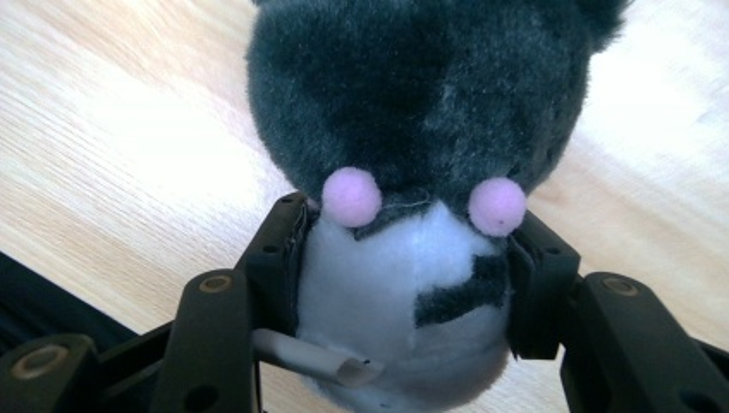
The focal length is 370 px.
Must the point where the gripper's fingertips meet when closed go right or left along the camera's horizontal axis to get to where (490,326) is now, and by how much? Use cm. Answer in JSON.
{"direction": "right", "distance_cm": 1.8}

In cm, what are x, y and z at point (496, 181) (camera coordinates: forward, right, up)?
(7.1, 2.5, 0.5)

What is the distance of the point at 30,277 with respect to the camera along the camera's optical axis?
16.0 cm

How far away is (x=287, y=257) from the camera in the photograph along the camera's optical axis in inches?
3.16

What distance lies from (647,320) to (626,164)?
89mm

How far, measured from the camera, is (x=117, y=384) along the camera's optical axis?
2.38 inches

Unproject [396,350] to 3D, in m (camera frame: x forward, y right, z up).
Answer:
(0.073, 0.007, -0.028)

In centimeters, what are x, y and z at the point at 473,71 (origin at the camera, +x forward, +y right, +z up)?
(6.4, 1.9, 2.3)

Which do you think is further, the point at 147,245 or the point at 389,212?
the point at 147,245

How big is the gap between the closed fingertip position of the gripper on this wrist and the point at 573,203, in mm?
70

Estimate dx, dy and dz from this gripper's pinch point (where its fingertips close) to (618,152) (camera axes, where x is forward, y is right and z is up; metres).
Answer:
(0.016, 0.080, 0.027)

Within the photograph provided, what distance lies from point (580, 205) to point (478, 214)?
0.082 metres

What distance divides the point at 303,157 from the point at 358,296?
30mm

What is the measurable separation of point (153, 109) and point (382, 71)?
0.369 feet

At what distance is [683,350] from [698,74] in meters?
0.114

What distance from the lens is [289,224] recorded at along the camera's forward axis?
0.292 ft

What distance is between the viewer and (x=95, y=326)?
6.33 inches

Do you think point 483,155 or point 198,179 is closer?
point 483,155

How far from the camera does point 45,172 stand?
14.7 centimetres

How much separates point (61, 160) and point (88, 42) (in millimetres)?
47

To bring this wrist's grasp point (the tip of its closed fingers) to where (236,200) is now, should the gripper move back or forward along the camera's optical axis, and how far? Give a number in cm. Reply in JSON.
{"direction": "forward", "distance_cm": 3.0}

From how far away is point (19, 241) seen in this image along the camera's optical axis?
0.152 metres

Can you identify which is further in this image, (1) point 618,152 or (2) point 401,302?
(1) point 618,152

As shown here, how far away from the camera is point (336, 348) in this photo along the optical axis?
77 mm

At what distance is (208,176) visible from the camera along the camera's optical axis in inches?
5.60
